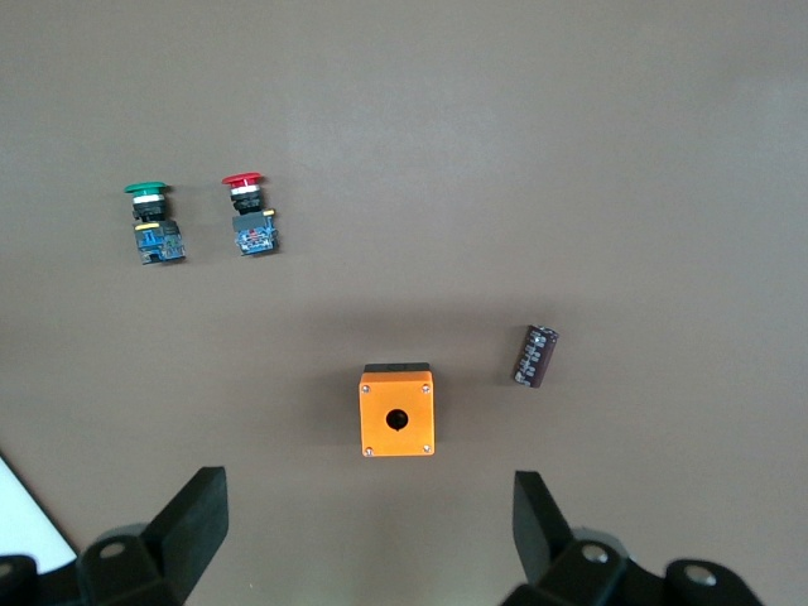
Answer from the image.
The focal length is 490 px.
Query: Distance of the orange box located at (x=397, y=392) from the gripper fingertips? Roughly is fine. Tell me briefly.
Result: 32 cm from the fingertips.
